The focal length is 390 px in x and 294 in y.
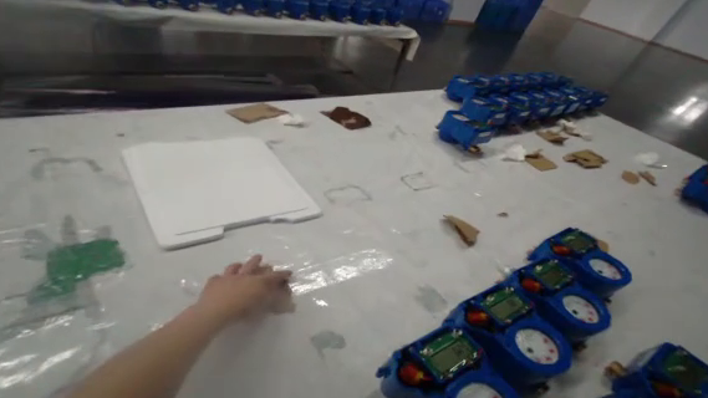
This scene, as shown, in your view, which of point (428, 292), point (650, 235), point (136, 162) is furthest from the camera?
point (650, 235)

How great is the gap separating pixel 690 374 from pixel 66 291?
787 millimetres

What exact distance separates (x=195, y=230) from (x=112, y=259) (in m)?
0.114

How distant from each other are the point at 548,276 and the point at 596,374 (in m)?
0.210

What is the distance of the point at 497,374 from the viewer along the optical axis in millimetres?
420

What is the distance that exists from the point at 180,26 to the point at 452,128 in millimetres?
1294

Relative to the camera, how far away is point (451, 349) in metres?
0.433

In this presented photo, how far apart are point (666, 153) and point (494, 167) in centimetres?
86.6

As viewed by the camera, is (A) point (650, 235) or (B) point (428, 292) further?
(A) point (650, 235)

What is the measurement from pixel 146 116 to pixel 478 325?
901mm

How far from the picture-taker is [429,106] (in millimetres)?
1272

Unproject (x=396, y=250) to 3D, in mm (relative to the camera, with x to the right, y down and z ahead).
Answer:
(75, 117, 665)

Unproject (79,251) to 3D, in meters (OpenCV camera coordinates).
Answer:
(-0.378, 0.095, 0.582)

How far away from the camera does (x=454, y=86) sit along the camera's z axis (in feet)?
4.259

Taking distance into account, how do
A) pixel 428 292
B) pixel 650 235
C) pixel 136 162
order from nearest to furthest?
pixel 428 292, pixel 136 162, pixel 650 235

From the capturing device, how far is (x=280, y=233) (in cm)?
65.8

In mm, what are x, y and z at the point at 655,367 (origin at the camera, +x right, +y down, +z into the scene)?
(375, 278, 454)

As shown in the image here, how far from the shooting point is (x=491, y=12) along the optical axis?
23.722 ft

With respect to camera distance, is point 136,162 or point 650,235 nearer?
point 136,162

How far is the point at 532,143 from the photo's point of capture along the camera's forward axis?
1126mm

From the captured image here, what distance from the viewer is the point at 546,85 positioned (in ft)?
4.645

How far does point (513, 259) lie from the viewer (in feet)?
2.380
